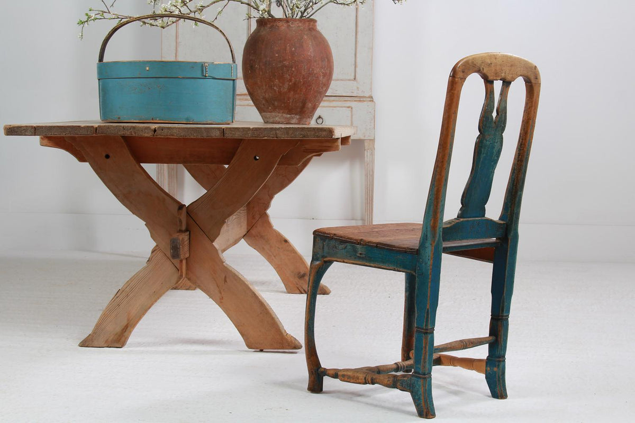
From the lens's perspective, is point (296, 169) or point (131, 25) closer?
point (296, 169)

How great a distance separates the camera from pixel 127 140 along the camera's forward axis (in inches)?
161

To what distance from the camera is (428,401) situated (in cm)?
311

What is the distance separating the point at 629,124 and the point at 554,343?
3136 millimetres

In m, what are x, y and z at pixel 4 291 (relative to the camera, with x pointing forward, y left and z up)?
(5.52, 1.28, -0.33)

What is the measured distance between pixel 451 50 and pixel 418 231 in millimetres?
3892

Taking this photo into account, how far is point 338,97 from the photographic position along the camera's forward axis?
265 inches

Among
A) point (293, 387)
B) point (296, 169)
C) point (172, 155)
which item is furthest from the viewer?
point (296, 169)

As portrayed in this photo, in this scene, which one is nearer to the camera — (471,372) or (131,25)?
(471,372)

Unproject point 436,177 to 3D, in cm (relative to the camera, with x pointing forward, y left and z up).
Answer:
(294, -26, 7)

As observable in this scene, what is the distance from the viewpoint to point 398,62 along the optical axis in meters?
7.32

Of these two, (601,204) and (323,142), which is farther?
(601,204)

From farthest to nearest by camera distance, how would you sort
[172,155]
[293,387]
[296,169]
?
[296,169] → [172,155] → [293,387]

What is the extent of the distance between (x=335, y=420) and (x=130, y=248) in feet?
15.2

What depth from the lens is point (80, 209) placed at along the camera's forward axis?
7.66 metres

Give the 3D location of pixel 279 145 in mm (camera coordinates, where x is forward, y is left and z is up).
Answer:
(4001, 112, 195)

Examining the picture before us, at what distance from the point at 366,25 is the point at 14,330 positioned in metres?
2.85

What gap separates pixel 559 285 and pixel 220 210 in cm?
245

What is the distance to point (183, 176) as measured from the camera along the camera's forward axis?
301 inches

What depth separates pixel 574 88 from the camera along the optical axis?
7.24m

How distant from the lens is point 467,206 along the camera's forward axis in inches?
123

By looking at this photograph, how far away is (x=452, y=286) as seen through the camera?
5.92 m

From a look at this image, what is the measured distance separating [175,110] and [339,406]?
117 centimetres
